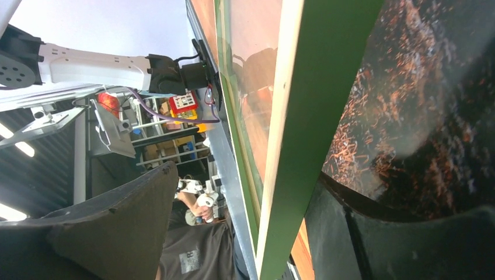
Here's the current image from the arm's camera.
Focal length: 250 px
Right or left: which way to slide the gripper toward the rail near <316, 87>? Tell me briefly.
Relative to the gripper, the rail near <316, 87> is on the right.

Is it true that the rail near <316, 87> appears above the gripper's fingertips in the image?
Yes.

